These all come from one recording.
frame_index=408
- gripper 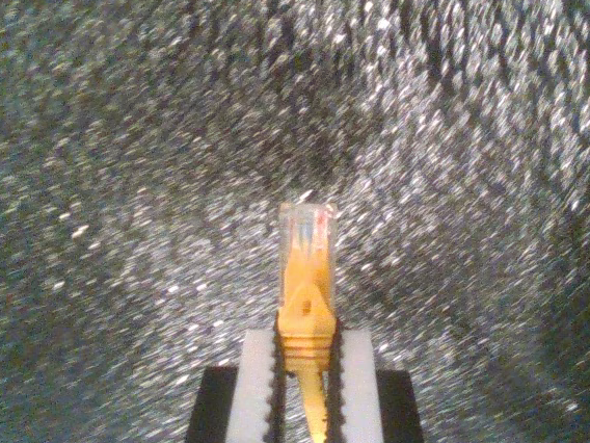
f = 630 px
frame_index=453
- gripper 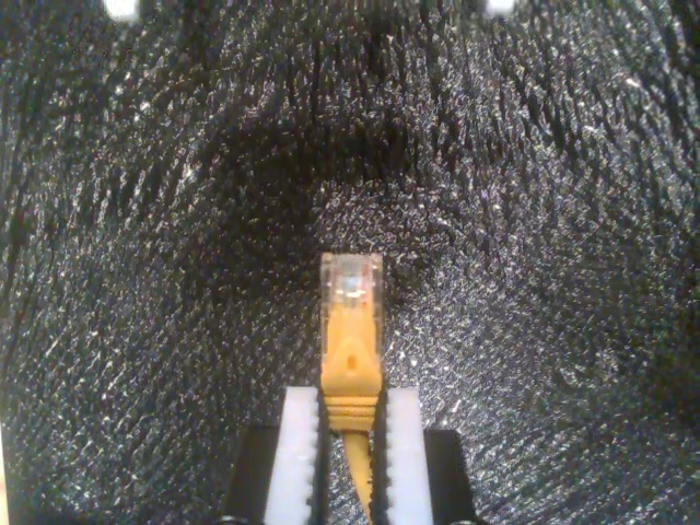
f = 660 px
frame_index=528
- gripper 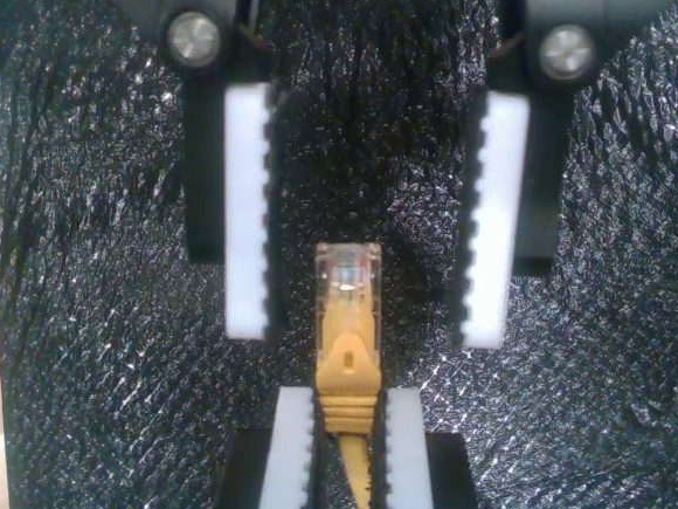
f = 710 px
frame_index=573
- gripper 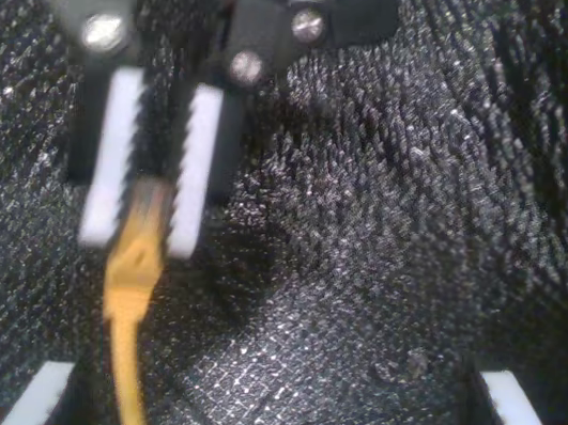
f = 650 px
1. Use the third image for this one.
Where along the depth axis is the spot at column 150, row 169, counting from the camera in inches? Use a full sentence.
Seen from the camera, the spot at column 150, row 169 lies at a depth of 15.8 in.
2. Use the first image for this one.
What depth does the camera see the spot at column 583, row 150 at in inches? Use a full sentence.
Seen from the camera, the spot at column 583, row 150 lies at a depth of 11.8 in.
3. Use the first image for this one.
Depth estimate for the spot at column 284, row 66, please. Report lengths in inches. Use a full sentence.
The camera is separated from the spot at column 284, row 66 by 10.8 in.
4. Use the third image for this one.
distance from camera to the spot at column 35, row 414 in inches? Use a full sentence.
The spot at column 35, row 414 lies at roughly 16.2 in from the camera.
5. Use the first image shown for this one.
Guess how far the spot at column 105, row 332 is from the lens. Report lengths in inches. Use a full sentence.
The spot at column 105, row 332 appears at a camera distance of 12.0 in.
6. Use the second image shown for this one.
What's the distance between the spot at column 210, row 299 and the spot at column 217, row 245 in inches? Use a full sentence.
A straight line from the spot at column 210, row 299 to the spot at column 217, row 245 would be 1.3 in long.
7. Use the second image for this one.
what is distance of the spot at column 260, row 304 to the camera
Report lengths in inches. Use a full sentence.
The spot at column 260, row 304 is at a depth of 16.4 in.
